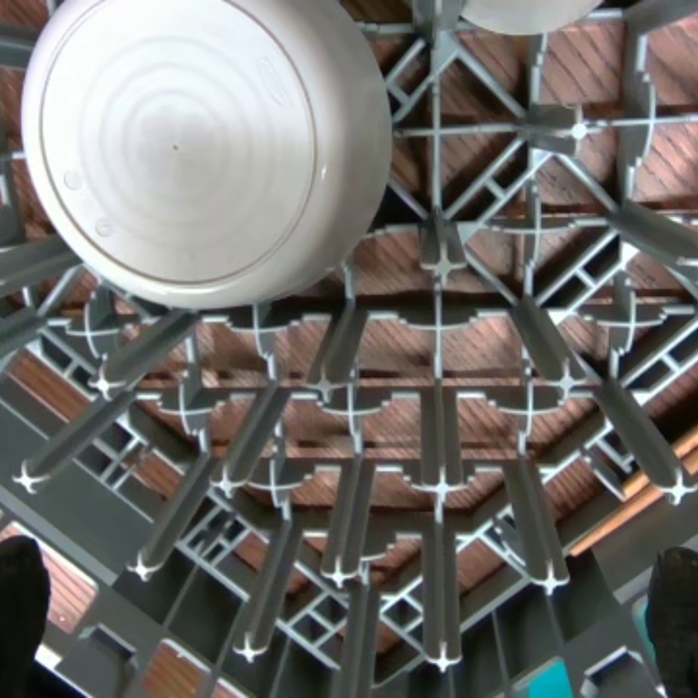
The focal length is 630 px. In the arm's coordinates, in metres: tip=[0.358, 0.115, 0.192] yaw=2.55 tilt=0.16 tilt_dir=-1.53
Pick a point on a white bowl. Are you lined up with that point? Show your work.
White bowl: at (208, 119)
Going straight down, the gripper lands at: (391, 288)
Error right in the image ≈ -0.050 m
Error up in the image ≈ 0.067 m
Image right, in the arm's axes = (cos(yaw), sin(yaw)) = (cos(2.55), sin(2.55)) = (-0.830, 0.558)
Image up, in the arm's axes = (-sin(yaw), cos(yaw)) = (-0.558, -0.830)
Move = error right × image right + error up × image up = -0.050 × (-0.830, 0.558) + 0.067 × (-0.558, -0.830) = (0.004, -0.084) m
Goal = tip + move = (0.358, 0.115) + (0.004, -0.084) = (0.362, 0.031) m
Distance to move = √(0.004² + (-0.084)²) = 0.084 m
Lined up (within 0.02 m)? 0.084 ≥ 0.02, so no
